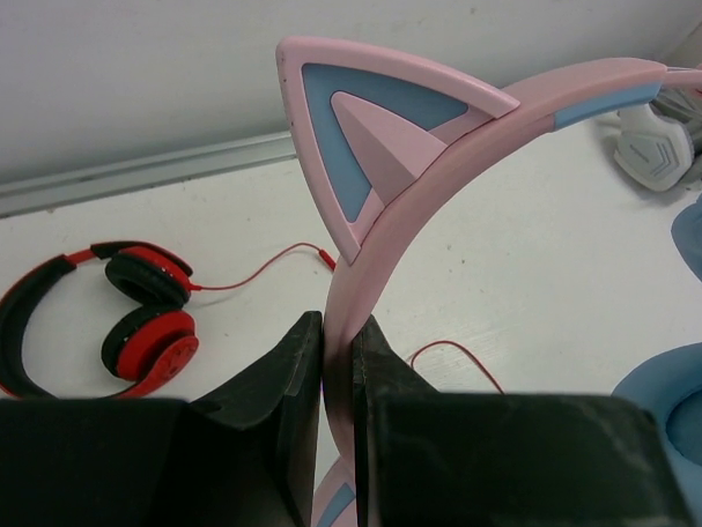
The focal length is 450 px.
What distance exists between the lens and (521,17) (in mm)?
636

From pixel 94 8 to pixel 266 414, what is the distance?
497 millimetres

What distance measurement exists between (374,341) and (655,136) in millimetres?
730

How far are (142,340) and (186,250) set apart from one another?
15.4 cm

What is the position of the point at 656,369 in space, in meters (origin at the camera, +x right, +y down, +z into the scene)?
(0.114, 0.039, 0.165)

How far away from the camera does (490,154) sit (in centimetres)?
10.5

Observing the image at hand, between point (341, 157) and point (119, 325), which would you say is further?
point (119, 325)

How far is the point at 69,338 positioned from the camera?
1.584 ft

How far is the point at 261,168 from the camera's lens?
607 mm

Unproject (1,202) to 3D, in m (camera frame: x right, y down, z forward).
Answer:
(-0.421, -0.073, 0.544)

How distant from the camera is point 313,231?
58.5cm

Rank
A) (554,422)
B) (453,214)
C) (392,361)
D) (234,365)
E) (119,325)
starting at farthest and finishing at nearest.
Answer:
(453,214), (234,365), (119,325), (392,361), (554,422)

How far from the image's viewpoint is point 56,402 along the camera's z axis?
0.035m

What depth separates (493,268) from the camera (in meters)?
0.613

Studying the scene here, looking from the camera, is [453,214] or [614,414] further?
[453,214]

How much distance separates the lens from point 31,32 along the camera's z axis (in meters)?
0.423

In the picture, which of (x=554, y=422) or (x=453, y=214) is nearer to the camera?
(x=554, y=422)

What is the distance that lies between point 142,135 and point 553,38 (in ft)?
2.056

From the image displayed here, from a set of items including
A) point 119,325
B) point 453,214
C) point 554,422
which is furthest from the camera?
point 453,214

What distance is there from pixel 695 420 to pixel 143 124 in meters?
0.607

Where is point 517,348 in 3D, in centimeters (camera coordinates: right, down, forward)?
(21.4, 10.9, 57.5)

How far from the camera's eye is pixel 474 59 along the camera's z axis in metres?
0.684

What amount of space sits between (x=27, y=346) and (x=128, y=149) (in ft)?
0.889
